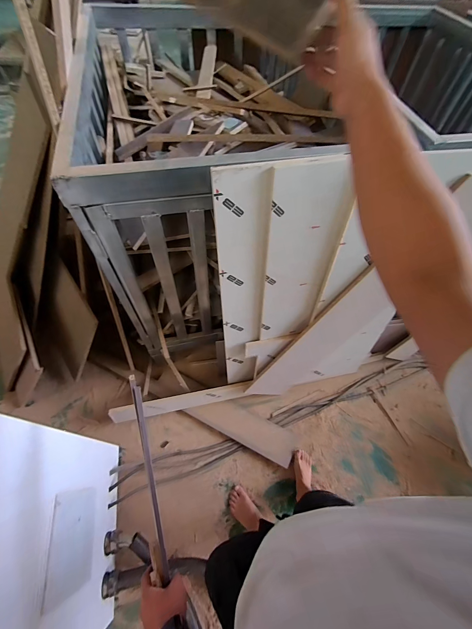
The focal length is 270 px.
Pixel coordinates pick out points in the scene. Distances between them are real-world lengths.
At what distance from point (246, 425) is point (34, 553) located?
0.934 m

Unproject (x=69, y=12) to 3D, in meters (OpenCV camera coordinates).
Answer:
(-0.574, -1.045, 0.925)

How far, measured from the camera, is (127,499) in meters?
1.364

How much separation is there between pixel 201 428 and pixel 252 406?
0.294 m

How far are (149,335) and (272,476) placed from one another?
927 mm

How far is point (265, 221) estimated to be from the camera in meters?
0.763

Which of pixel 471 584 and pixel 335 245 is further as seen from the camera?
pixel 335 245

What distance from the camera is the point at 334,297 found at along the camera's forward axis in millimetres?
1028

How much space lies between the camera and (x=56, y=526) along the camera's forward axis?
78.5 centimetres

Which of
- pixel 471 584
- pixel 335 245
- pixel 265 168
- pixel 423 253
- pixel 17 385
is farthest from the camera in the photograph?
pixel 17 385

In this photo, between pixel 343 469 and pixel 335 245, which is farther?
pixel 343 469

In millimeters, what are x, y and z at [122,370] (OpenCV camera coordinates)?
(-656, 323, 1582)

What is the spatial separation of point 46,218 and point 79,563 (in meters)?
1.413

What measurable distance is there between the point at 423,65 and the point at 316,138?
5.232ft

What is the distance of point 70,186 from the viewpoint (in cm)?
63.6

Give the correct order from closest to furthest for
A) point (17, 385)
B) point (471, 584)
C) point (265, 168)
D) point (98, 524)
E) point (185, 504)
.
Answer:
point (471, 584) < point (265, 168) < point (98, 524) < point (185, 504) < point (17, 385)

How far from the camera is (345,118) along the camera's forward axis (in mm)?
355

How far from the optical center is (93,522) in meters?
0.980

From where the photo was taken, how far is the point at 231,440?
4.711ft

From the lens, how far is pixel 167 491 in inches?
51.95

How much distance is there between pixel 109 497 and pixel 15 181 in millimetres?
1766

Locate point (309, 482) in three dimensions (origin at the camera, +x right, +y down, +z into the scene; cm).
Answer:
(36.0, 81.9, 132.2)

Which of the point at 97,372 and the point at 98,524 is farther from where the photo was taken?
the point at 97,372
